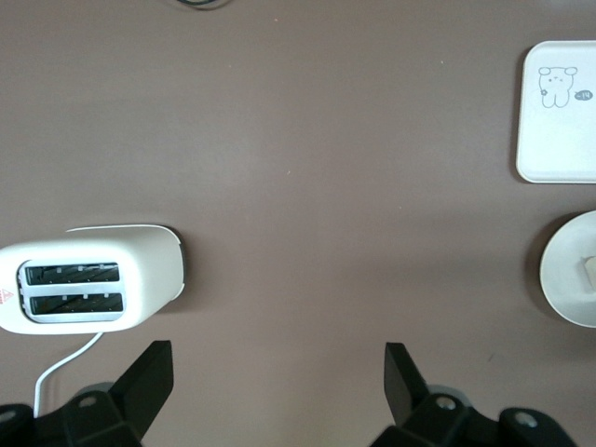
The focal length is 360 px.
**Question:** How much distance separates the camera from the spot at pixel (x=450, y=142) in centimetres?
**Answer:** 59.1 centimetres

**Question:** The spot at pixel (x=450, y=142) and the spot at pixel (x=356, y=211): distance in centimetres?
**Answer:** 19.1 centimetres

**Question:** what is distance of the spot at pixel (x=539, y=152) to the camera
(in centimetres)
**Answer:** 58.4 centimetres

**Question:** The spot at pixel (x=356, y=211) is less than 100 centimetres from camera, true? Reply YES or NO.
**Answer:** YES

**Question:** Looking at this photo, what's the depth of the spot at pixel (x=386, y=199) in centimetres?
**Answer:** 60.5 centimetres

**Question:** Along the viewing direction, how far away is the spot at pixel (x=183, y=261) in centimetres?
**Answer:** 62.4 centimetres

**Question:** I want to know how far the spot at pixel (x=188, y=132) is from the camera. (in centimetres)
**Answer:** 60.1 centimetres

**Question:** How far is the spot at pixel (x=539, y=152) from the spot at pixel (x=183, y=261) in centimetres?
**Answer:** 62.1 centimetres

